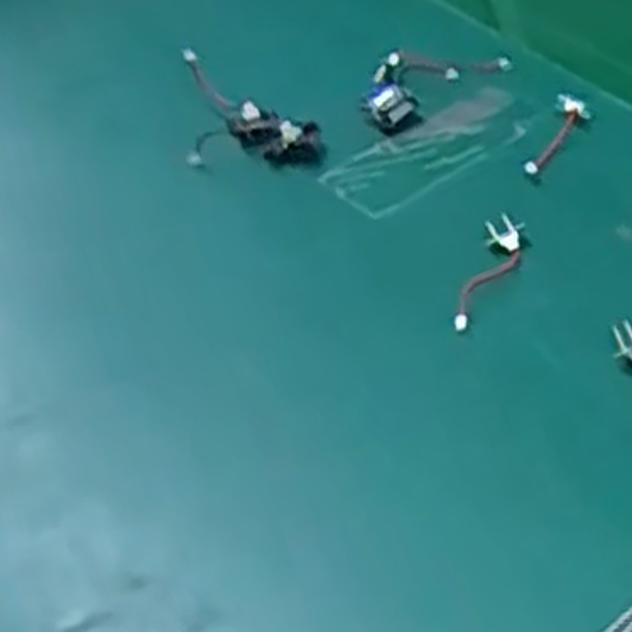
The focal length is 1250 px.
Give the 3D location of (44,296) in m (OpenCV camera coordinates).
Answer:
(-0.110, -0.009, 0.537)

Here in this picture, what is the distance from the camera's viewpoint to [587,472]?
0.399 meters

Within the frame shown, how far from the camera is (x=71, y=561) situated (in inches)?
16.22

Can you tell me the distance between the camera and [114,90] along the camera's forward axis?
2.317 feet

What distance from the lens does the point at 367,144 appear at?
0.577 metres

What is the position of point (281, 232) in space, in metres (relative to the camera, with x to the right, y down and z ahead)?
(-0.014, -0.036, 0.539)

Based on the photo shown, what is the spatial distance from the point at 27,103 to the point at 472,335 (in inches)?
13.84

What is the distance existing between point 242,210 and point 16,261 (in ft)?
0.324

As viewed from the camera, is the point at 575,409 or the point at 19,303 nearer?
the point at 575,409

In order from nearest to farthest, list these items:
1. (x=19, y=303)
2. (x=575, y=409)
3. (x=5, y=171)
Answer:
1. (x=575, y=409)
2. (x=19, y=303)
3. (x=5, y=171)

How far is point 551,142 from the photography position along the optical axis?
0.565 meters

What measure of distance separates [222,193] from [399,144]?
84 millimetres

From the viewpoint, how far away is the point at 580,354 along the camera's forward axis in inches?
17.35

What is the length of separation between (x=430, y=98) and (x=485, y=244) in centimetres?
14.3

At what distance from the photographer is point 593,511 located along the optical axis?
1.265 ft

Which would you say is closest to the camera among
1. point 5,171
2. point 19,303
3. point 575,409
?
point 575,409

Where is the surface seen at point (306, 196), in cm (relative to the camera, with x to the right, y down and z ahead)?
(-0.3, -5.3, 55.5)

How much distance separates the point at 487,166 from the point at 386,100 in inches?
2.92

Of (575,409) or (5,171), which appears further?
(5,171)

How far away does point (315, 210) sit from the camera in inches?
21.41

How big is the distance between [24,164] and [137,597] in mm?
302

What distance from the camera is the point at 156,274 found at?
1.743ft
